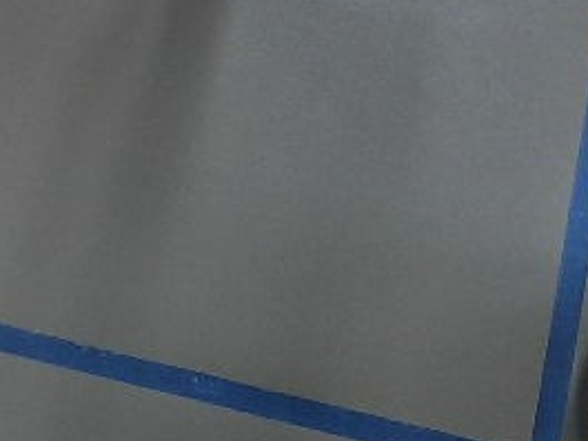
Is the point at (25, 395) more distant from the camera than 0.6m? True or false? false
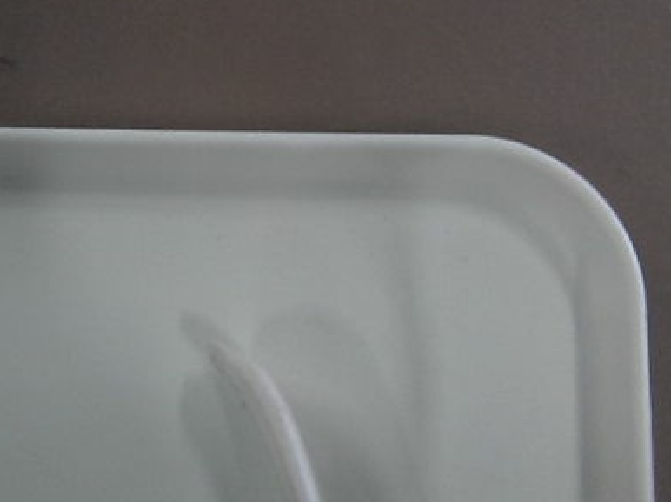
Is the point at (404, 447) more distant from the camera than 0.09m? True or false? true
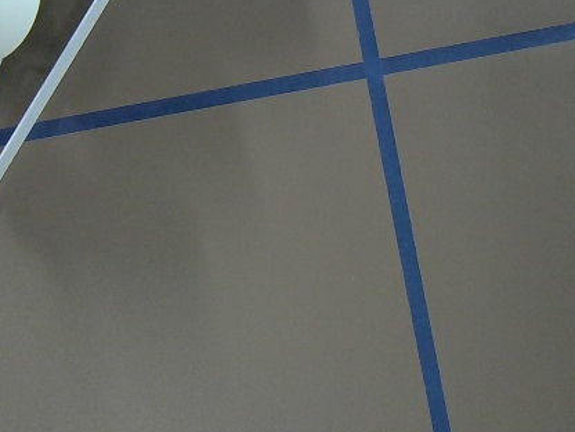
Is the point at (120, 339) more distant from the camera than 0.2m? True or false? true
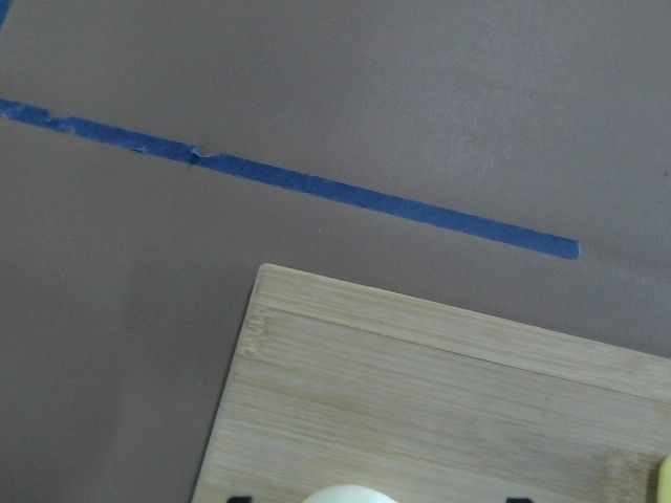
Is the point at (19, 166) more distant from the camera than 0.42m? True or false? false
